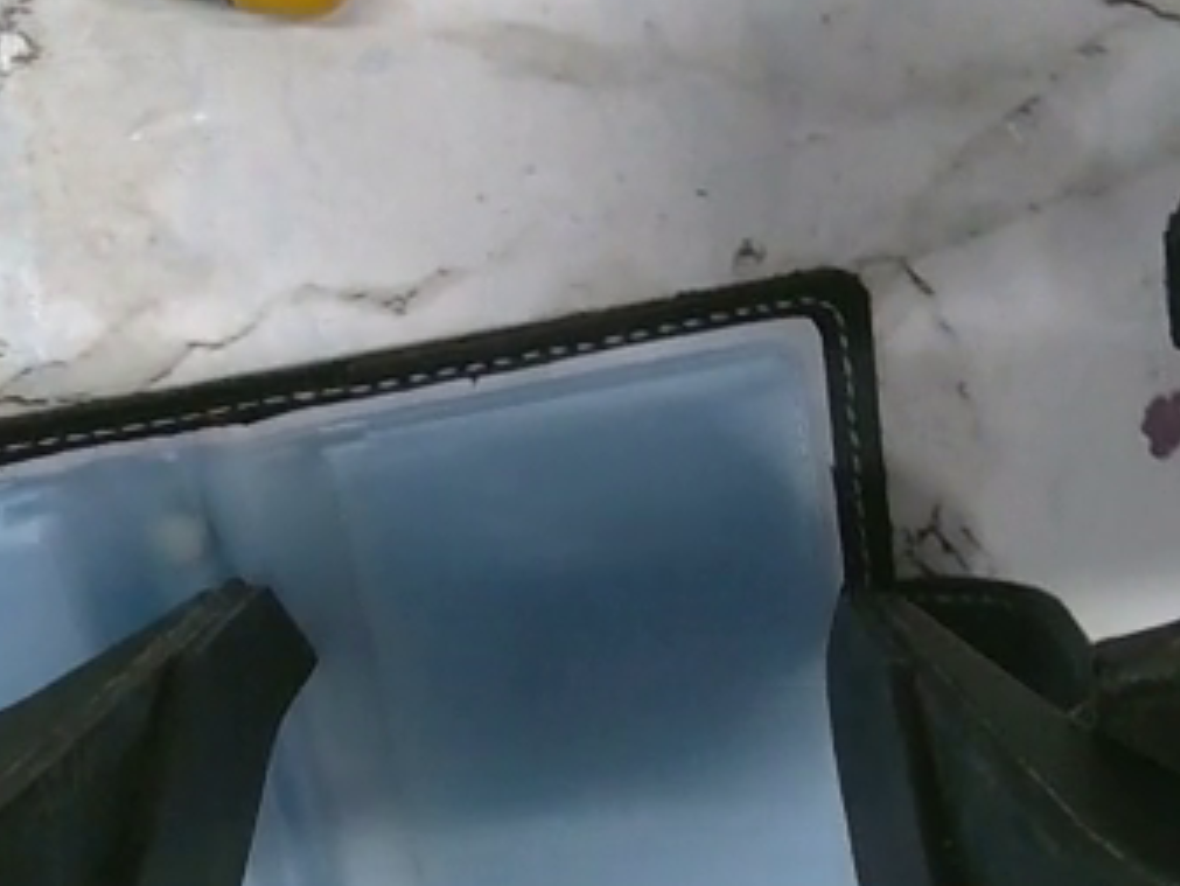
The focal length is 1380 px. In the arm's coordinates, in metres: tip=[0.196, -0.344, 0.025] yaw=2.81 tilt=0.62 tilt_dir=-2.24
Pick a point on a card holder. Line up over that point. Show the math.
Card holder: pixel (530, 611)
Going straight down, the gripper lands at: (530, 587)
Error right in the picture ≈ 0.000 m
Error up in the picture ≈ -0.003 m
Picture right, in the arm's axes = (cos(yaw), sin(yaw)) = (cos(2.81), sin(2.81)) = (-0.946, 0.326)
Picture up, in the arm's axes = (-sin(yaw), cos(yaw)) = (-0.326, -0.946)
Move = error right * picture right + error up * picture up = 0.000 * (-0.946, 0.326) + (-0.003) * (-0.326, -0.946) = (0.001, 0.003) m
Target = tip + move = (0.196, -0.344) + (0.001, 0.003) = (0.197, -0.341) m
Length of the move = sqrt(0.001^2 + 0.003^2) = 0.003 m
Lined up already (within 0.02 m)? 0.003 < 0.02, so yes
